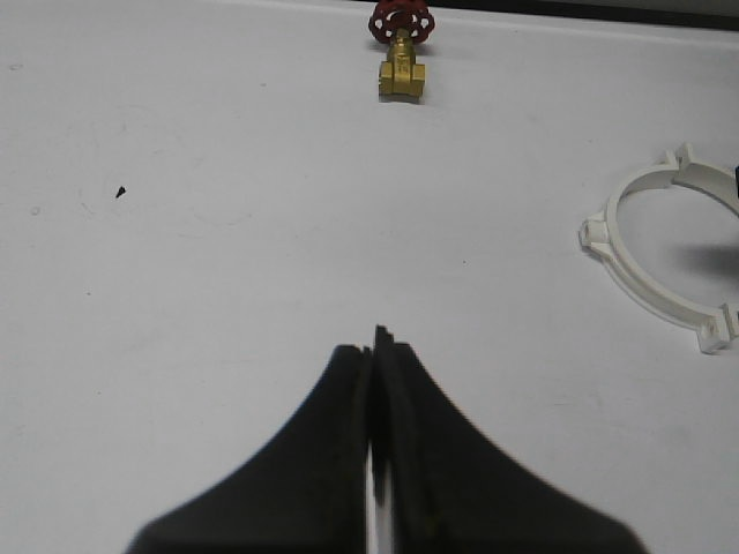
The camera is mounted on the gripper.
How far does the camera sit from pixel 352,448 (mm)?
81 mm
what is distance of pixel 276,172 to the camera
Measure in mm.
397 mm
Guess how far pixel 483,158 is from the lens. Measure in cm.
42.1 cm
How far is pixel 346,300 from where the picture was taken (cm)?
34.7 cm
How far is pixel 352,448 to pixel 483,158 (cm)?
36.5 cm
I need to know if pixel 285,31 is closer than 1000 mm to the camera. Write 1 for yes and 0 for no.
1
